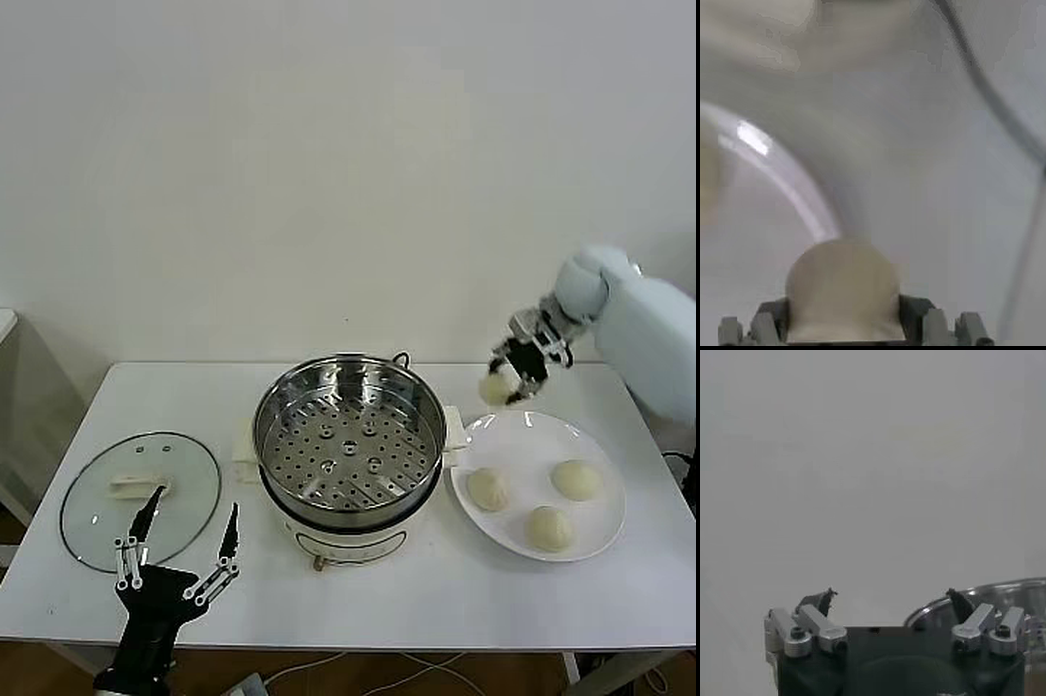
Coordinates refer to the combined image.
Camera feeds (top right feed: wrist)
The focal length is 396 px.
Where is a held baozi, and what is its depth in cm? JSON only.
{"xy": [841, 289], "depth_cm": 22.2}
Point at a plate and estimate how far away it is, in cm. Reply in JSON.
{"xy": [791, 192], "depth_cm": 32.5}
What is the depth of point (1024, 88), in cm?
40.7
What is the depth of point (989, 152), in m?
0.395
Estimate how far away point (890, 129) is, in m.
0.369
